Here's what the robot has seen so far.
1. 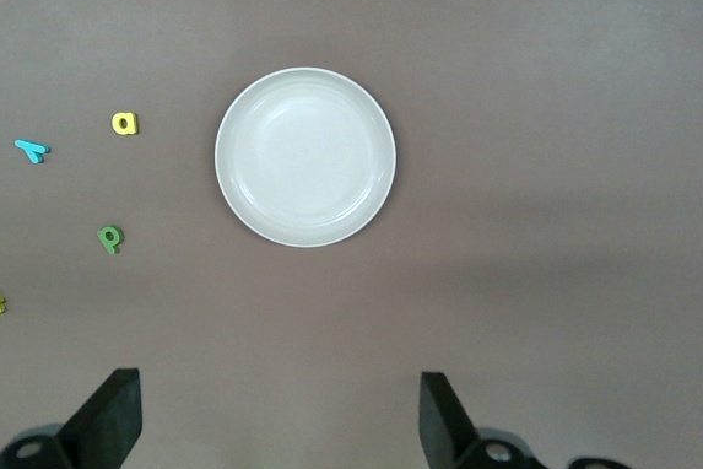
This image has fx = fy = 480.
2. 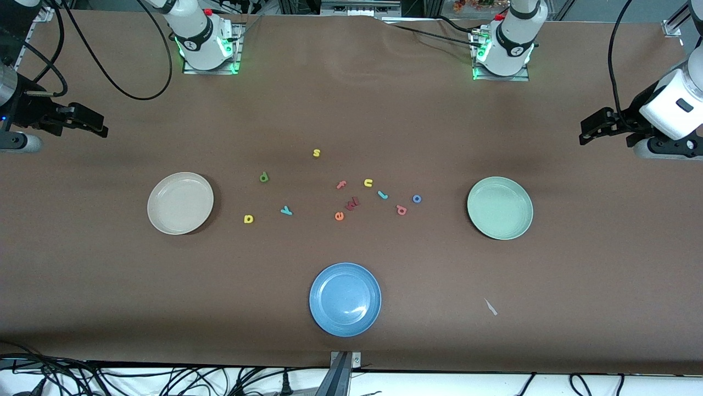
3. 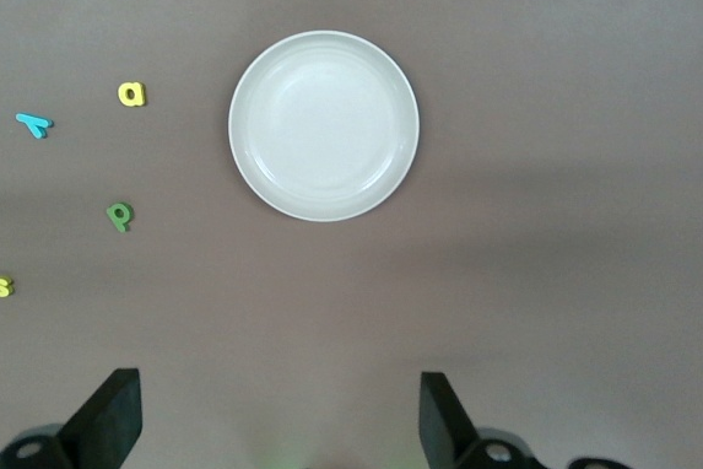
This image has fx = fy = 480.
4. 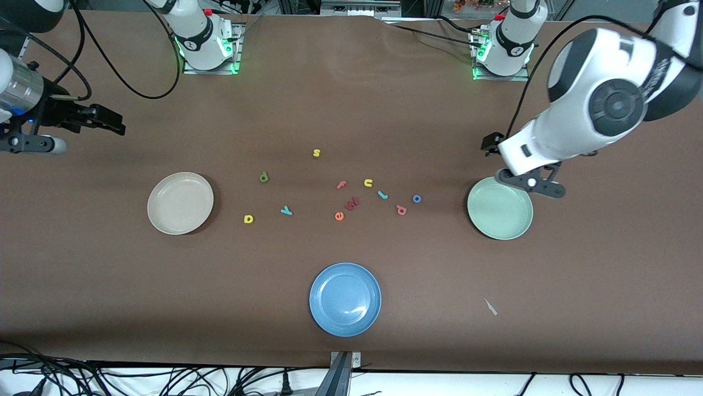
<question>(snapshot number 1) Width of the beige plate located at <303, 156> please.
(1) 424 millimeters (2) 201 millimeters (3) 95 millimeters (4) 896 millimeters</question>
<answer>2</answer>
